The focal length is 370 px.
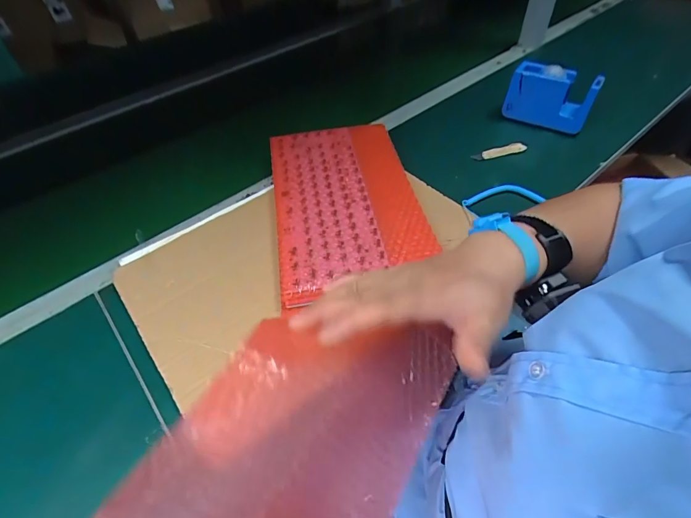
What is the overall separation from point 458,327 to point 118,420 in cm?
33.1

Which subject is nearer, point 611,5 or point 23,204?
point 23,204

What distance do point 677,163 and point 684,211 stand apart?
160.1 centimetres

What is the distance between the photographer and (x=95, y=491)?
321mm

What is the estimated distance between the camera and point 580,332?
0.786 feet

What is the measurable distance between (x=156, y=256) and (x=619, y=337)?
48.1 centimetres

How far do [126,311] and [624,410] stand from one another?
457mm

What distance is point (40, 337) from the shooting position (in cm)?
41.5

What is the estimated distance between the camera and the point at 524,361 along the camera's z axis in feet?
0.86

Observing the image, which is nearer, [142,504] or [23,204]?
[142,504]

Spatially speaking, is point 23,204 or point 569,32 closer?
point 23,204

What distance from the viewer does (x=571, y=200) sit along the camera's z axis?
38.5 centimetres

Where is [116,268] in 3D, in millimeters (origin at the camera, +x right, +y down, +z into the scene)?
(-288, 12, 463)

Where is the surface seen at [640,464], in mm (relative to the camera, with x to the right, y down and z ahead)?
(139, 97, 173)

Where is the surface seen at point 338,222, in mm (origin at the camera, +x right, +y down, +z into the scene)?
(-9, -45, 457)

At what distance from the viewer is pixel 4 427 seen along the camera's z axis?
0.35 meters

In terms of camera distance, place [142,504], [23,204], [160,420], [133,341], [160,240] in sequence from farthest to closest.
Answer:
[23,204] → [160,240] → [133,341] → [160,420] → [142,504]

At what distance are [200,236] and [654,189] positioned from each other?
50.4cm

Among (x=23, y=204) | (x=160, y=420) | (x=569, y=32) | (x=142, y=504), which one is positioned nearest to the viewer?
(x=142, y=504)

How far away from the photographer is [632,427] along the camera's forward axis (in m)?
0.19

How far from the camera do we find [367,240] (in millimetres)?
436

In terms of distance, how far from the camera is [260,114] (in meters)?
1.05

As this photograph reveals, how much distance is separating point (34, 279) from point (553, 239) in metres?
0.88
